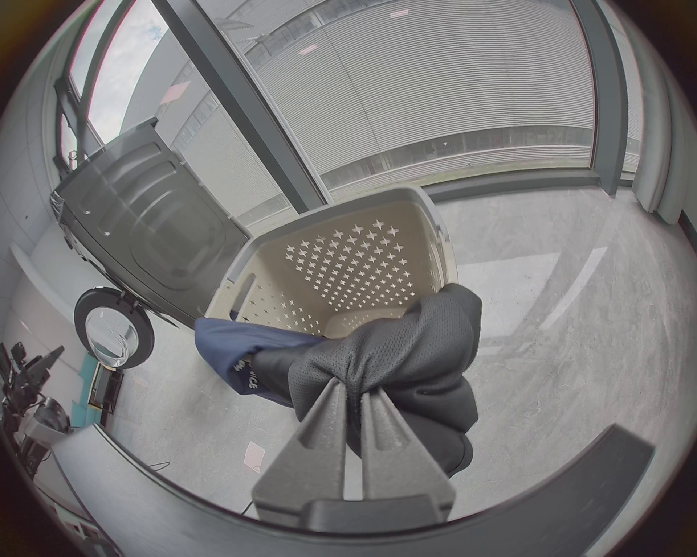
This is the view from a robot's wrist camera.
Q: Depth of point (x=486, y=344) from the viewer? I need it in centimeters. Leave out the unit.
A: 38
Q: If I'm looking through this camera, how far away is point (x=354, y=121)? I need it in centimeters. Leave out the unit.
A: 63
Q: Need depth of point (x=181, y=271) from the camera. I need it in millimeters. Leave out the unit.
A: 442
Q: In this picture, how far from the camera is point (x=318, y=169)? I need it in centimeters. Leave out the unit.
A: 84
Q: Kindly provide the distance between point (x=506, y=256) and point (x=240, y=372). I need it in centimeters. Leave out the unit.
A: 71
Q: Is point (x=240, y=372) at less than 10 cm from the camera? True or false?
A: False.
